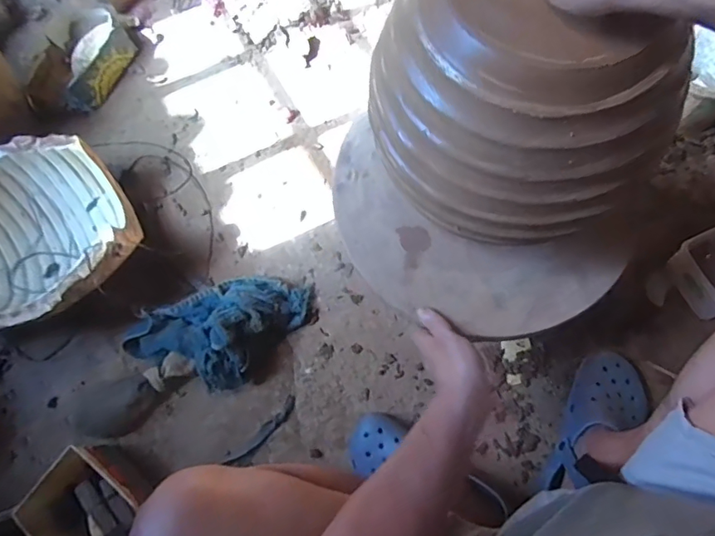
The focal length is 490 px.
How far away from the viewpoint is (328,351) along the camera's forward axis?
862mm

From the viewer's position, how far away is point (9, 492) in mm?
829

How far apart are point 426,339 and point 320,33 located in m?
0.787

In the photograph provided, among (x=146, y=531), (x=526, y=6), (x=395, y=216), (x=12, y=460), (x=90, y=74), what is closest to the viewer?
(x=526, y=6)

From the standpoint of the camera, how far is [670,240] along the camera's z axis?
0.832m

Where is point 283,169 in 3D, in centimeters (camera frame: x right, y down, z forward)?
(-14.5, -19.9, 98.2)

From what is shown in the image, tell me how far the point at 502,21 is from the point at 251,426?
0.742 meters

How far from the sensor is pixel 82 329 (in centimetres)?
90.5

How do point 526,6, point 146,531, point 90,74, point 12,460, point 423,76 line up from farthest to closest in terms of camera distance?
point 90,74 > point 12,460 > point 146,531 > point 423,76 > point 526,6

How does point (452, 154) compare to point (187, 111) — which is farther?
point (187, 111)

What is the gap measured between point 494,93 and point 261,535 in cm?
38.4

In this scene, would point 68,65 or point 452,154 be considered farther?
point 68,65

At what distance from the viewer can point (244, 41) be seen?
1079 millimetres

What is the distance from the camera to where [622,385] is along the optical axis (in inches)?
28.92

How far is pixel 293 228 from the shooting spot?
0.942 meters

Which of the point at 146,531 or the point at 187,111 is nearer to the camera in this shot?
the point at 146,531

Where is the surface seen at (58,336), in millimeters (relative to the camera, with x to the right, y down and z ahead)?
(-524, 120, 904)

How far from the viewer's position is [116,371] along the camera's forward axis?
0.883 m

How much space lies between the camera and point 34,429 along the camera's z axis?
870mm

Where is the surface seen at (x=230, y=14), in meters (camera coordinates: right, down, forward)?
(-0.283, -0.569, 1.098)

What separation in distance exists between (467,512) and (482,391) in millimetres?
230

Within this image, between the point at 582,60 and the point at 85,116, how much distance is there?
1.055 metres

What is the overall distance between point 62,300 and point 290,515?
1.800ft
